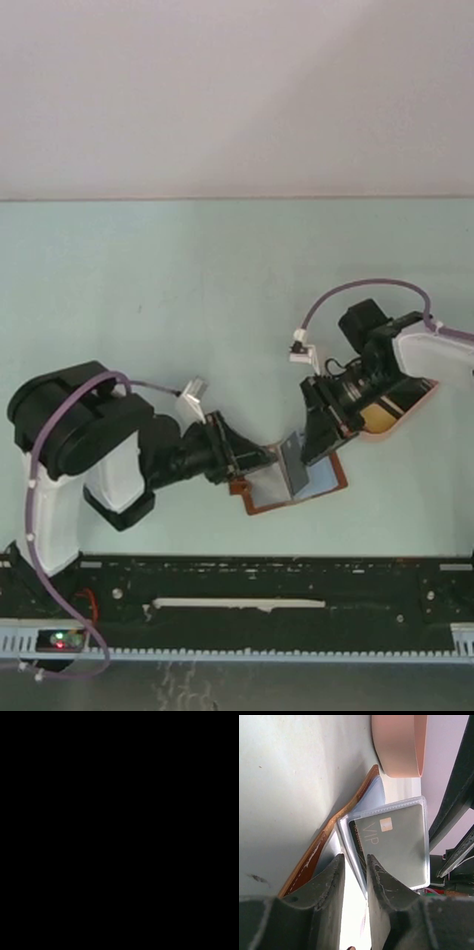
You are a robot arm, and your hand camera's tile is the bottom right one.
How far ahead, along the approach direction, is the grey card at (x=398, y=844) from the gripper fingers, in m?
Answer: 0.015 m
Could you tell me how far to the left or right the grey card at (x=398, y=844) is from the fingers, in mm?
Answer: 33 mm to the right
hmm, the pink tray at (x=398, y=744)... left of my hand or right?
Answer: Right
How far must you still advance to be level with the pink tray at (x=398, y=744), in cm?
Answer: 11.4 cm
